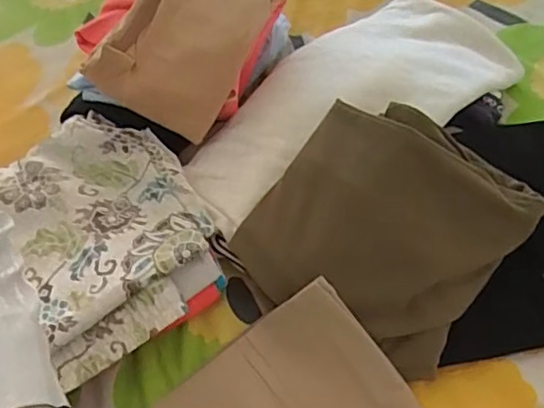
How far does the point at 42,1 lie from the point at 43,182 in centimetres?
50.1

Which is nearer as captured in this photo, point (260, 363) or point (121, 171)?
point (260, 363)

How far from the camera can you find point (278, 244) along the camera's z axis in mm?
636

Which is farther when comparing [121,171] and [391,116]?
[121,171]

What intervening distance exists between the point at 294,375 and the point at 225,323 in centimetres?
10.8

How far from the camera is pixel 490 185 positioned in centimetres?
60.9

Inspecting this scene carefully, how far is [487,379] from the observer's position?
606mm

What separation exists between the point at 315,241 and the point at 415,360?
15.8 centimetres

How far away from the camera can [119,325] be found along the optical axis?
1.973 feet

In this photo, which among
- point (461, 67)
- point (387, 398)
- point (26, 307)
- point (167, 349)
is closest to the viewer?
point (26, 307)

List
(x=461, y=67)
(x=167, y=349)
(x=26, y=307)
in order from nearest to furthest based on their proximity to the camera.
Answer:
(x=26, y=307)
(x=167, y=349)
(x=461, y=67)

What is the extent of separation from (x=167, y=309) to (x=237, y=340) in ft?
0.272

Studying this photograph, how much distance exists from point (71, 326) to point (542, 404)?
18.59 inches

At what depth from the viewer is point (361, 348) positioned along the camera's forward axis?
1.945 ft

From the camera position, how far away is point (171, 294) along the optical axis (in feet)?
2.016

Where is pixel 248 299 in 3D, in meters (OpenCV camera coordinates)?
(-0.026, 0.109, 0.672)

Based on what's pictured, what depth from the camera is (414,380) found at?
0.607m

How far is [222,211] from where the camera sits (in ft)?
2.227

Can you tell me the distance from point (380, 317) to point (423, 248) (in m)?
0.084

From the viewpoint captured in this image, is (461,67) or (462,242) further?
(461,67)

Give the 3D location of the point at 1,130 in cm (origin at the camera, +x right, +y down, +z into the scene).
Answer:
(-42.6, -11.6, 93.5)

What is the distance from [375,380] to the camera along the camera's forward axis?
23.20 inches

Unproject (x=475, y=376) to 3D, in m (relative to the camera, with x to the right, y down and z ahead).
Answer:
(0.210, 0.178, 0.609)
